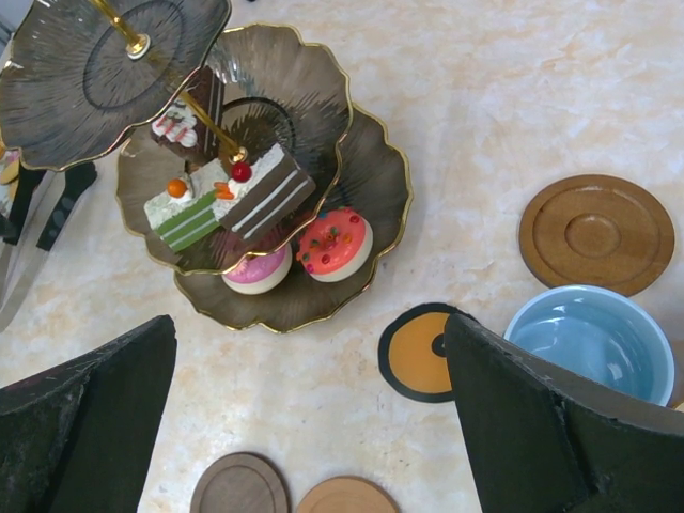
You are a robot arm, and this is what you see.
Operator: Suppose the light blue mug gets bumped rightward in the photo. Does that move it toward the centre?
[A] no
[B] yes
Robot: [A]
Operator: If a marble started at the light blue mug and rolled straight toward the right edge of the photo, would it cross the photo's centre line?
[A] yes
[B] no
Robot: [B]
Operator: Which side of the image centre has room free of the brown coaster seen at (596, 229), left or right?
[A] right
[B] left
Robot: [B]
